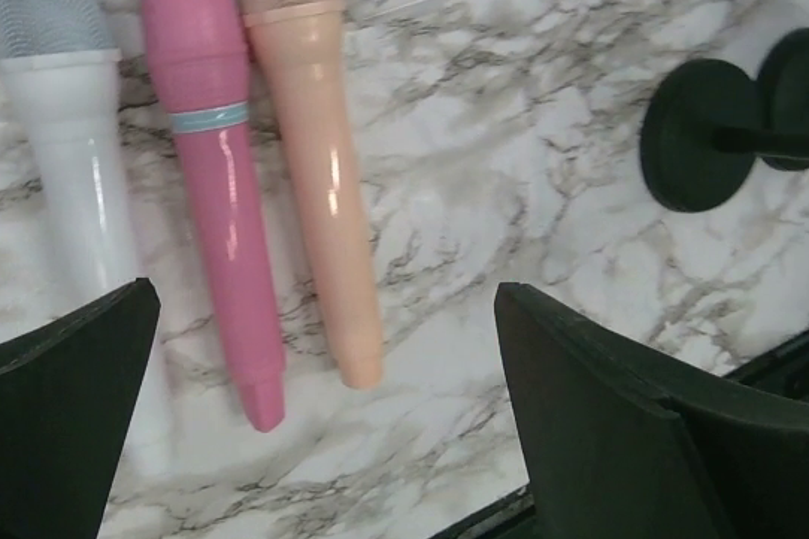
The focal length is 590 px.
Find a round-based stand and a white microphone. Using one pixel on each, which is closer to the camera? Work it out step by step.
Round-based stand: at (706, 94), depth ≈ 39.8 cm
White microphone: at (57, 54), depth ≈ 22.3 cm
Compare the depths: 22.3 < 39.8
Answer: white microphone
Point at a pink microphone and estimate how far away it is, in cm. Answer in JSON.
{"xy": [196, 50], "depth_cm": 24.6}
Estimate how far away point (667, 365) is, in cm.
9.2
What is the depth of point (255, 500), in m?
0.346
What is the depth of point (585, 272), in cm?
40.9
